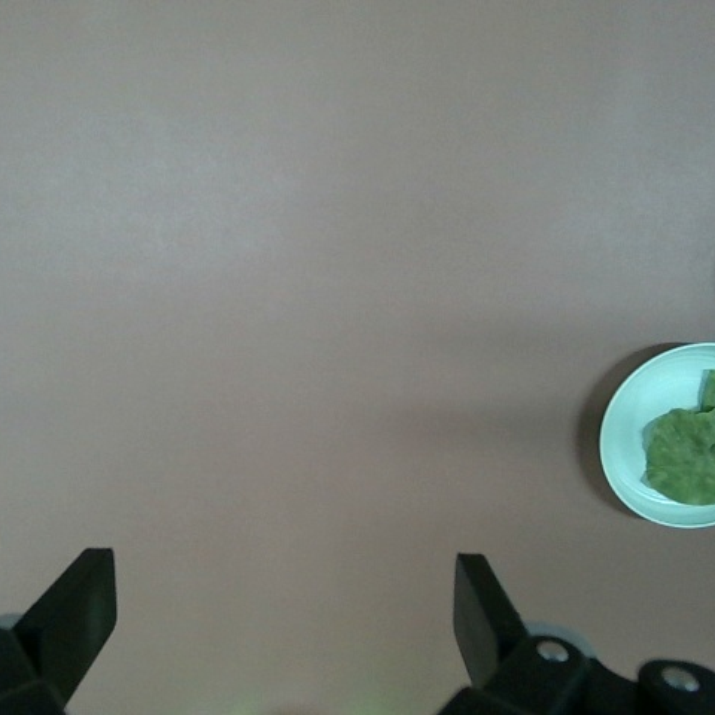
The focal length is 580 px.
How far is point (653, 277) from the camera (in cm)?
58.8
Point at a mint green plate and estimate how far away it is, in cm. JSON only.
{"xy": [666, 383], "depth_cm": 59.9}
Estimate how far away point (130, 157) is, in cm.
58.9
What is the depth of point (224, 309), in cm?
61.2
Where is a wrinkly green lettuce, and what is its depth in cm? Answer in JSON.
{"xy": [699, 453], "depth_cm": 59.8}
